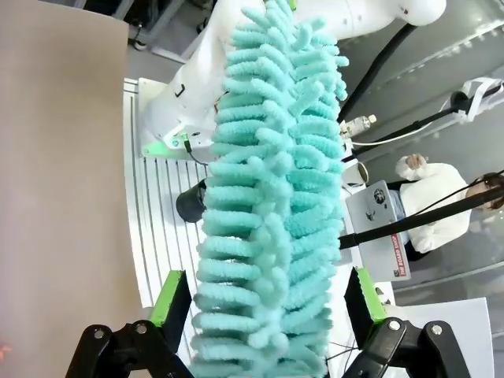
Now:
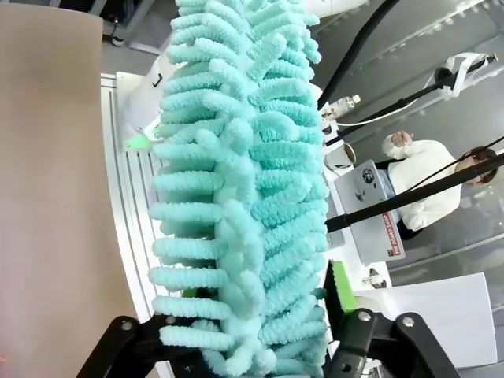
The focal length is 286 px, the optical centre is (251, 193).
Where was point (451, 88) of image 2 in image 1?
[466, 112]
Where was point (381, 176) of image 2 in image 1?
[392, 197]
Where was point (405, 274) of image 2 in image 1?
[410, 295]
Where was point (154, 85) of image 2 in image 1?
[176, 95]
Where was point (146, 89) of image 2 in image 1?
[168, 98]
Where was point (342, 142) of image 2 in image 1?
[356, 160]
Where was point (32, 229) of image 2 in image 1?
[49, 225]
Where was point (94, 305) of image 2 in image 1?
[103, 304]
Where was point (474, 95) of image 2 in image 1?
[489, 120]
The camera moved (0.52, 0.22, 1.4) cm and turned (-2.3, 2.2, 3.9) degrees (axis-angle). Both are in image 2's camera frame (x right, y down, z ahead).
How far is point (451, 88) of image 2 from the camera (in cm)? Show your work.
In image 1: (466, 112)
Lens distortion: too large to triangulate
Estimated depth ~ 89.5 cm
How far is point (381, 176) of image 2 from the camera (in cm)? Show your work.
In image 1: (392, 197)
Lens distortion: too large to triangulate
Estimated depth ~ 146.9 cm
